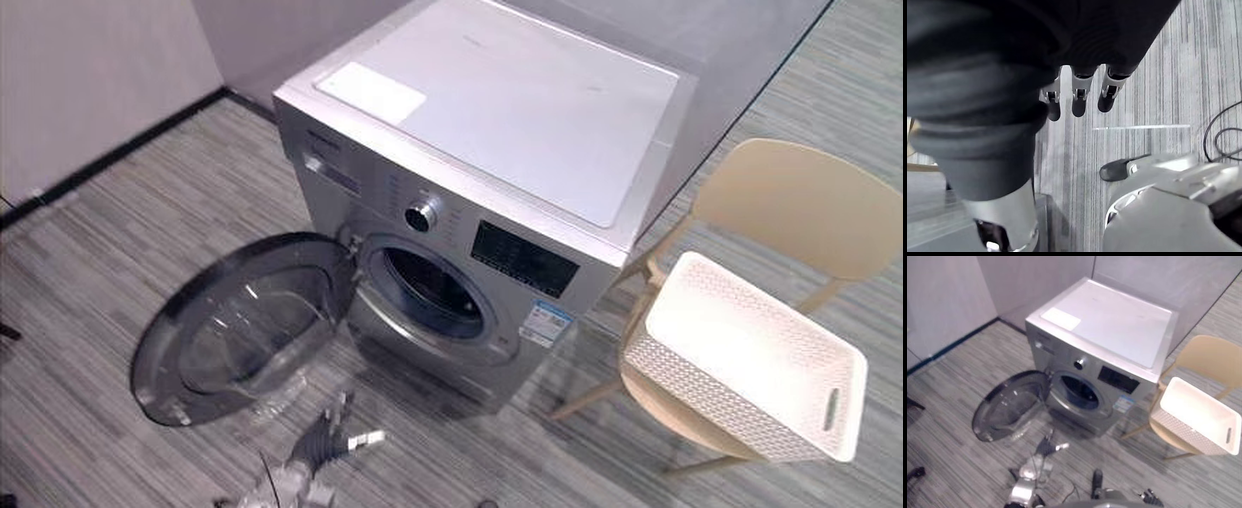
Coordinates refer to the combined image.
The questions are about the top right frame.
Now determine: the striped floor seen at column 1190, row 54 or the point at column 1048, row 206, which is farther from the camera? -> The point at column 1048, row 206.
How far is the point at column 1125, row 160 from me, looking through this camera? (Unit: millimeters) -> 591 millimeters.
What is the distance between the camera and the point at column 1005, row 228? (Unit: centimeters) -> 7 centimeters.
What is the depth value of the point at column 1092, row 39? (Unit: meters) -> 0.07 meters.
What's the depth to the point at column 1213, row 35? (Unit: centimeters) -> 54 centimeters.
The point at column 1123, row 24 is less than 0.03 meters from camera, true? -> No.
